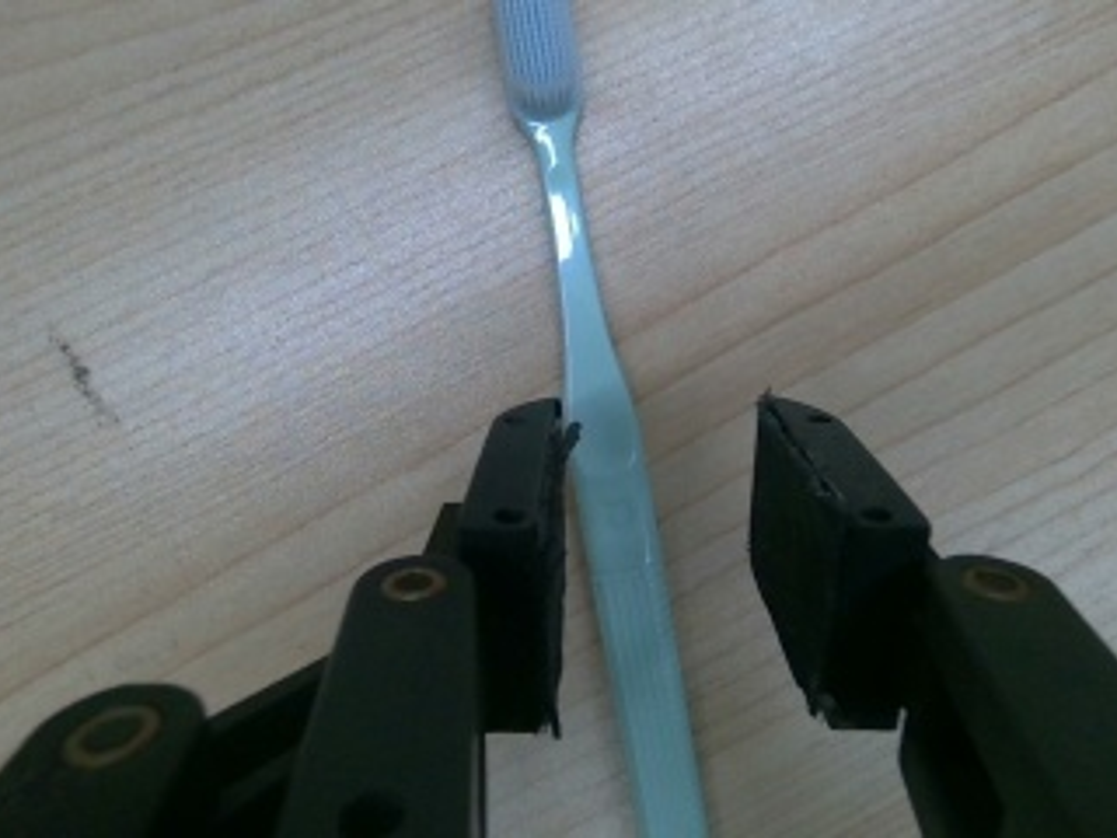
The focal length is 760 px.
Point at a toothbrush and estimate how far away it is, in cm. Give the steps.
Position in the image: (661, 717)
Edge pixels: (576, 422), (634, 412)
Span in pixels = sqrt((634 - 576)**2 + (422 - 412)**2) = 59 px
Real span ~ 1.0 cm
Depth = focal length * real span / span in pixels = 760 * 1.0 / 59 = 12.9 cm
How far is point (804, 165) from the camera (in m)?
0.129
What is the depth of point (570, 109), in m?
0.124
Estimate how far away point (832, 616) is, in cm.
7.6
